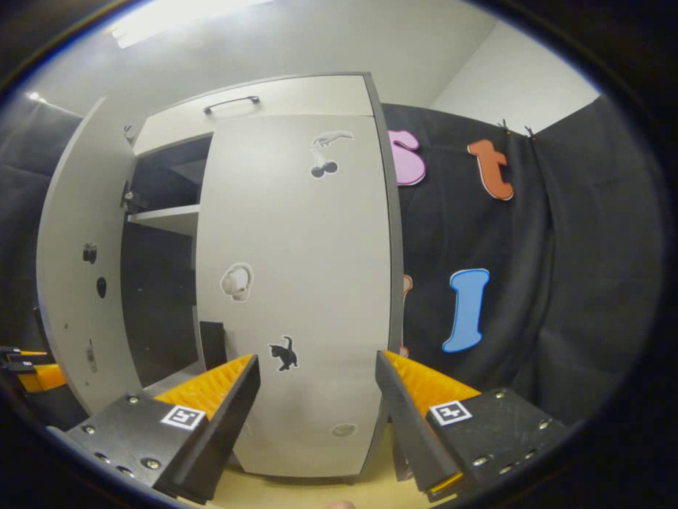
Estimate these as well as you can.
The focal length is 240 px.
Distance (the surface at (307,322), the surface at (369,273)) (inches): 4.3
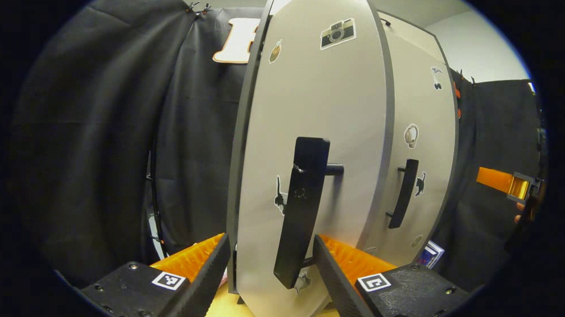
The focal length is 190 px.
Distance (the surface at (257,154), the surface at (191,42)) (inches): 30.3
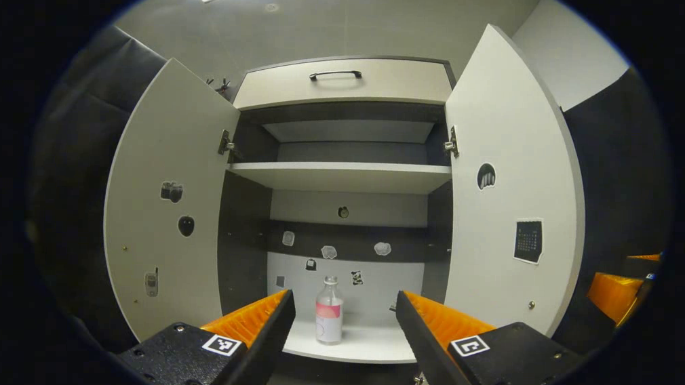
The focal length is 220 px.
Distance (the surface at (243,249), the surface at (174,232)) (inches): 9.8
